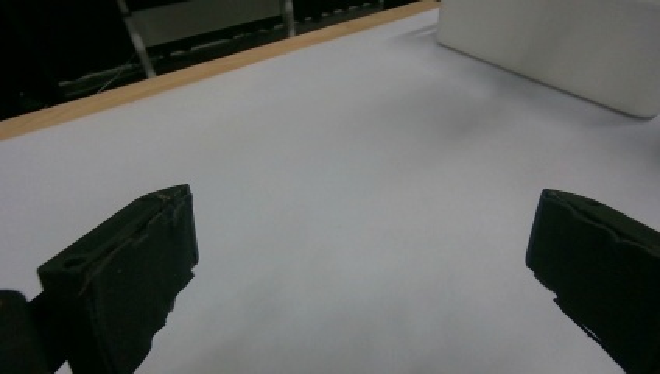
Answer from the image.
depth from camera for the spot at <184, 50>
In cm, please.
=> 202.2 cm
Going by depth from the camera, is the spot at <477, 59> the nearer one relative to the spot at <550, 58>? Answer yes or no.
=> no
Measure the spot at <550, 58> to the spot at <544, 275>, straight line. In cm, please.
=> 35.5 cm
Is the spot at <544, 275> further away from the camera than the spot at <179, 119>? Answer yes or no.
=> no
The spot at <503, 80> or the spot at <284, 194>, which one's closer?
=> the spot at <284, 194>
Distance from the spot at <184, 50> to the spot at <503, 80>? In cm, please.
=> 208.1 cm
